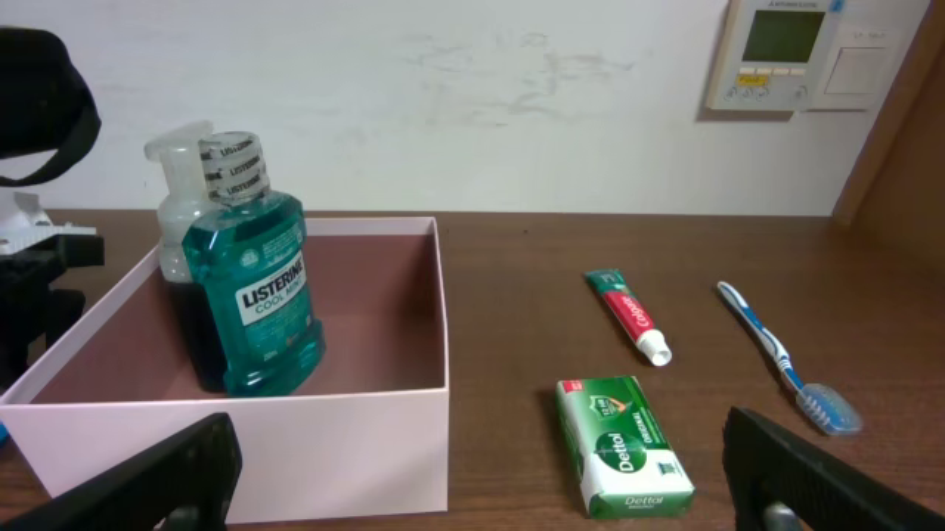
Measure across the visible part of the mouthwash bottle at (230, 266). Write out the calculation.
Real size ≈ 6.1 cm
Opposite edges: (192, 273), (301, 256)
Size in the image = √((301 − 192)² + (273 − 256)²) = 110 px
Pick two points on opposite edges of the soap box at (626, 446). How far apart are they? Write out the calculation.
Real size ≈ 5.4 cm
Opposite edges: (573, 462), (663, 435)
Size in the image = √((663 − 573)² + (462 − 435)²) = 94 px
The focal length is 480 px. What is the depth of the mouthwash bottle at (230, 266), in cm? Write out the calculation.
Distance from the camera = focal length × real size / size in the image = 480 × 6.1 / 110 = 26.6 cm
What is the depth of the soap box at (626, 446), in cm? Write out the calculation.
Distance from the camera = focal length × real size / size in the image = 480 × 5.4 / 94 = 27.6 cm
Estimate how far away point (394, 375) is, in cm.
35.5
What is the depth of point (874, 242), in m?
0.600
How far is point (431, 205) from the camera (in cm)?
62.9
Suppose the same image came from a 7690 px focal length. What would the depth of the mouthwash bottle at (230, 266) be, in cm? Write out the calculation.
Distance from the camera = focal length × real size / size in the image = 7690 × 6.1 / 110 = 426.4 cm
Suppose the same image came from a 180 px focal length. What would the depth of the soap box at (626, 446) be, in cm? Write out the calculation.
Distance from the camera = focal length × real size / size in the image = 180 × 5.4 / 94 = 10.3 cm
